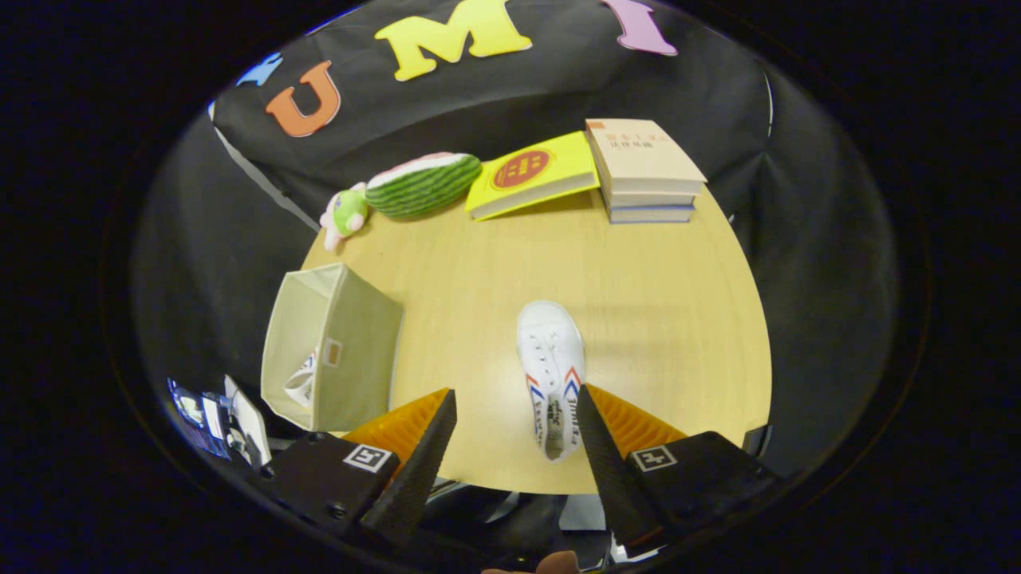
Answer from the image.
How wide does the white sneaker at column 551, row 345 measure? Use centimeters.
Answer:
7.2 centimeters.
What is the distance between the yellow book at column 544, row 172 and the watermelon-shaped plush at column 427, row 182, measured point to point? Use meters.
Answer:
0.242 meters.
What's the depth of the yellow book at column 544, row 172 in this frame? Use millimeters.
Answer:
413 millimeters.
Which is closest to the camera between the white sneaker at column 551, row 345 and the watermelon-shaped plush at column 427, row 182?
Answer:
The white sneaker.
